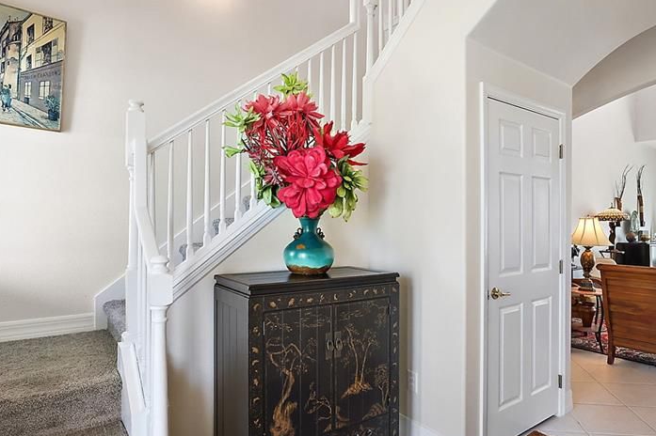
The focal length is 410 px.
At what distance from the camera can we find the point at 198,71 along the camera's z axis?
129 inches

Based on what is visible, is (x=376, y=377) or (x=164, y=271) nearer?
(x=164, y=271)

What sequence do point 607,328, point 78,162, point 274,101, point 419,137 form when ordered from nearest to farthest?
point 274,101 → point 419,137 → point 78,162 → point 607,328

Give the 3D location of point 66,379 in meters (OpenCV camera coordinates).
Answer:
(-1.17, 0.74, 1.94)

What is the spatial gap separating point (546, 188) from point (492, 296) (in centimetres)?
87

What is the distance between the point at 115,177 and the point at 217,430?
1.82m

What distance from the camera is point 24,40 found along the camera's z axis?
106 inches

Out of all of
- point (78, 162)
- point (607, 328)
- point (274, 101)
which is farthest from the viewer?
point (607, 328)

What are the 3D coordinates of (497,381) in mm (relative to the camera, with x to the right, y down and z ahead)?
(979, 942, 2191)

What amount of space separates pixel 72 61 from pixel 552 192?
3.22 m

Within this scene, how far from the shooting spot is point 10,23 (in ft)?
8.73

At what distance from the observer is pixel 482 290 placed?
2112mm

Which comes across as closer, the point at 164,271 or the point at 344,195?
the point at 164,271

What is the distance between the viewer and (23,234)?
8.77 ft

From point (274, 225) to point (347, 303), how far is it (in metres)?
0.69

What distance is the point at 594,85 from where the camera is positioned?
3.23 m

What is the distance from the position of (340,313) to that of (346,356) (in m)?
0.22

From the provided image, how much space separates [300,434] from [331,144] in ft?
4.57

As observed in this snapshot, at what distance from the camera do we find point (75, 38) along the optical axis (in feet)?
9.38

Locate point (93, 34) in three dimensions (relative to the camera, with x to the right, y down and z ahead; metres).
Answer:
(-1.51, -1.20, 2.91)

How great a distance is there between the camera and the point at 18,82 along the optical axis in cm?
267

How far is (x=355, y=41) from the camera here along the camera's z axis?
281 centimetres

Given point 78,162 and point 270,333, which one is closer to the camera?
point 270,333
